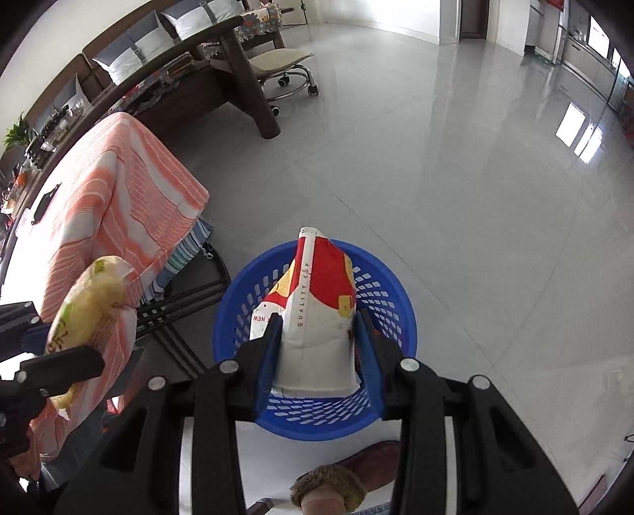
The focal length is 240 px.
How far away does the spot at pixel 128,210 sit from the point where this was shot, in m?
0.245 m
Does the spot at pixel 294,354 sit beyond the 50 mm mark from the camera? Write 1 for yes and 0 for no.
1
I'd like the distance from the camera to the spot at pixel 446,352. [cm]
45.6 cm
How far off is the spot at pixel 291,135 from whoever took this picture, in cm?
80.0 cm
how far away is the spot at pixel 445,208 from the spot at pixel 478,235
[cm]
11.8 cm
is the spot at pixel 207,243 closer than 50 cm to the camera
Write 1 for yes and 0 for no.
0
